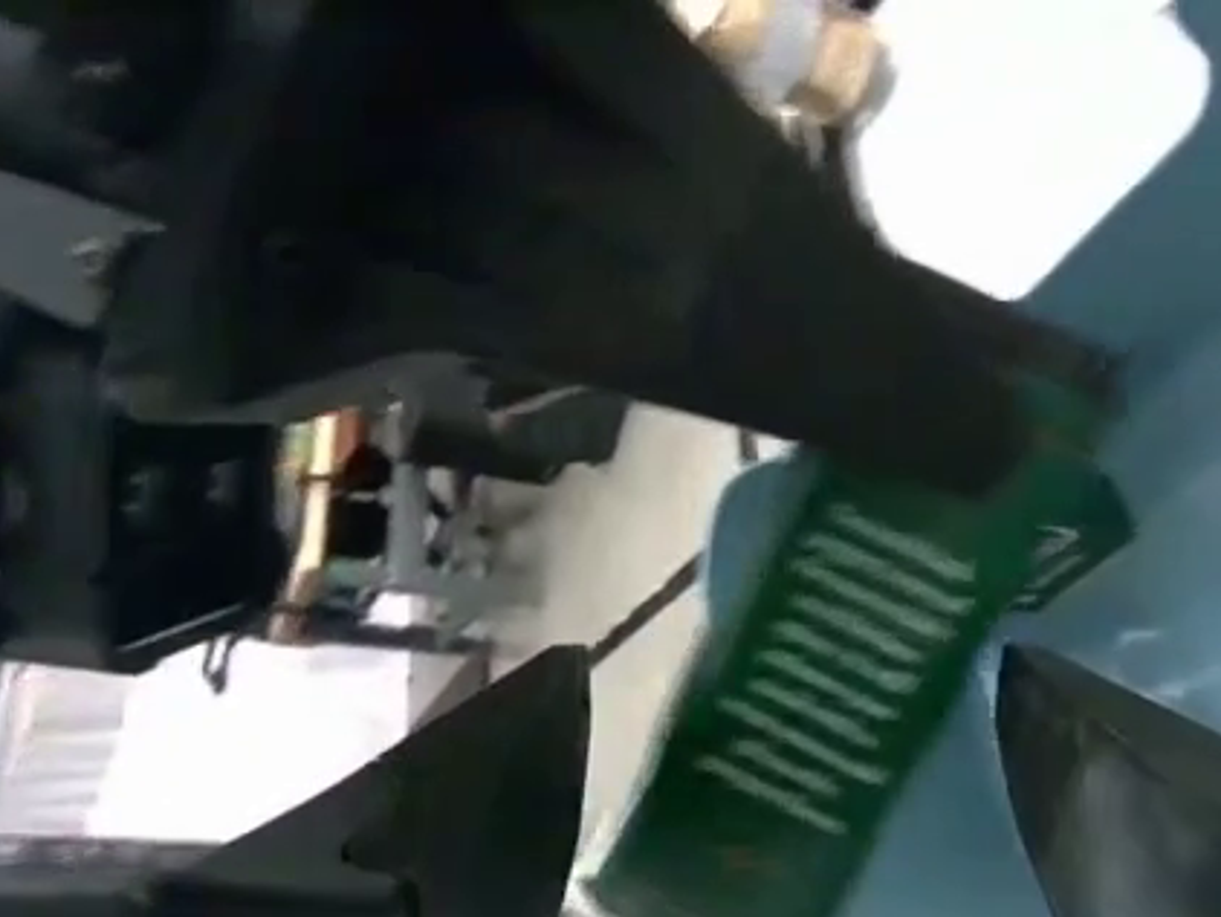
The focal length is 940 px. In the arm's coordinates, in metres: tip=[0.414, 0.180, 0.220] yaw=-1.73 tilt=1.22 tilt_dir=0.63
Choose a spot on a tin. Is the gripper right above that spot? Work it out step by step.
Tin: pixel (843, 727)
Spot straight below the gripper: (804, 691)
Error right in the image ≈ 0.007 m
Error up in the image ≈ -0.006 m
Image right, in the arm's axes = (cos(yaw), sin(yaw)) = (cos(-1.73), sin(-1.73)) = (-0.159, -0.987)
Image up, in the arm's axes = (-sin(yaw), cos(yaw)) = (0.987, -0.159)
Move = error right · image right + error up · image up = 0.007 · (-0.159, -0.987) + (-0.006) · (0.987, -0.159) = (-0.007, -0.006) m
Goal = tip + move = (0.414, 0.180) + (-0.007, -0.006) = (0.407, 0.174) m
Length of the move = √((-0.007)² + (-0.006)²) = 0.009 m
Lined up (within 0.02 m)? 0.009 < 0.02, so yes
